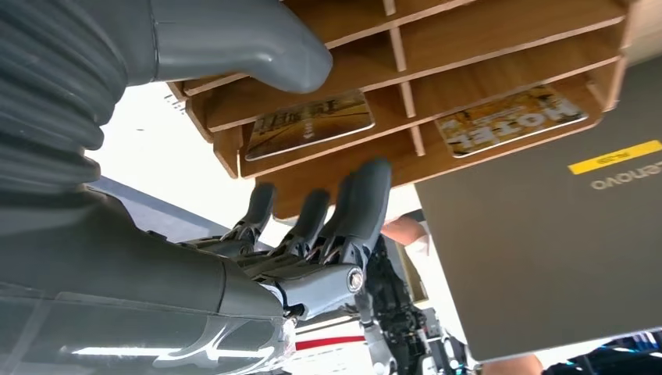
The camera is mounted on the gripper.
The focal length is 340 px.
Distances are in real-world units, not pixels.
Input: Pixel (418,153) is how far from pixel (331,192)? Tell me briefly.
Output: Just about 5.3 cm.
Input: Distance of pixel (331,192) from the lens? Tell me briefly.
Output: I'd estimate 19.4 cm.
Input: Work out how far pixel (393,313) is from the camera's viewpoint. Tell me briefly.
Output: About 190.1 cm from the camera.
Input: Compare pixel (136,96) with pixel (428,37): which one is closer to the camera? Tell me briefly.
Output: Pixel (428,37), I think.
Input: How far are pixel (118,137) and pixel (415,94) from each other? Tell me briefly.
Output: It comes to 25.3 cm.
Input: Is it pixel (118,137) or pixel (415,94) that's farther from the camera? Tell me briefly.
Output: I'd go with pixel (118,137).
